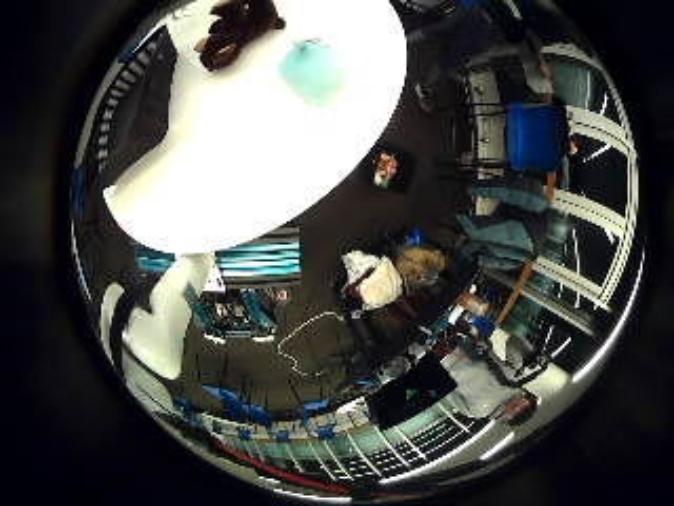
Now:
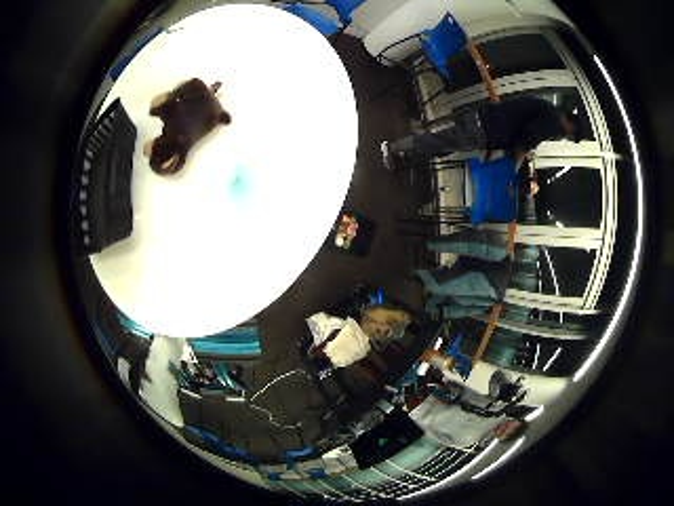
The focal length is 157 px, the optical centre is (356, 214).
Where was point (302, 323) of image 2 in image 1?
[337, 260]
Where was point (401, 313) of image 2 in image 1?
[437, 253]
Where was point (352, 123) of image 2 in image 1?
[401, 37]
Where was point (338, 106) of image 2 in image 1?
[385, 23]
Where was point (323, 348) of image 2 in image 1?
[357, 287]
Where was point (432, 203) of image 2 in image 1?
[471, 153]
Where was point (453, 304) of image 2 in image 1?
[488, 254]
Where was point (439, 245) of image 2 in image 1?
[479, 189]
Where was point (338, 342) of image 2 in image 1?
[372, 281]
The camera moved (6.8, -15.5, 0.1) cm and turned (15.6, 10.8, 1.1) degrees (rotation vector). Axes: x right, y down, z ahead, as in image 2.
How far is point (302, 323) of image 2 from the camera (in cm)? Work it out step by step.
Match in image 1: (337, 260)
Lens distortion: too large to triangulate
Depth by eye ≈ 105.0 cm
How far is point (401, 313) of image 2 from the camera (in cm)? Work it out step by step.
Match in image 1: (437, 253)
Lens distortion: too large to triangulate
Depth by eye ≈ 94.4 cm
